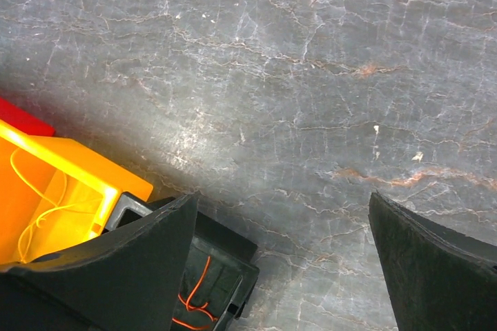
> How far apart sideways are the gripper tips and the yellow bin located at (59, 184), and in what direction (cm)?
23.1 cm to the left
> fingertips to the yellow bin, forward component along the gripper's pointing direction only (cm)?
around 9.8 cm
